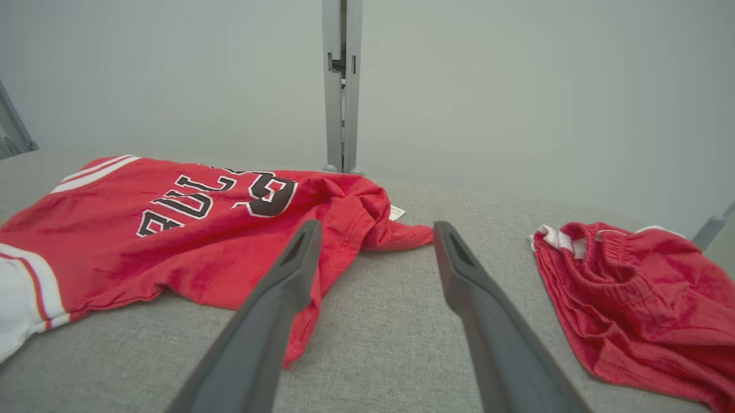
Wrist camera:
**Camera distance of point [643, 381]? Report lengths in centimeters. Round it. Don't use digits.**
eighteen centimetres

**Distance of point [138, 340] relative to point [146, 69]? Report lengths in centimeters. Round it. Don't use digits.**
seventy-five centimetres

**Of point [452, 54] and point [146, 69], which one is farther from the camera?**
point [146, 69]

**What's the z-distance of point [138, 340] from the camera? Report lengths in centimeters. Round it. Don't use digits.**
nineteen centimetres

**How much farther from the camera is point [143, 70] than point [375, 291]? Report lengths in centimeters. Round it. Don't use digits.**
forty-four centimetres

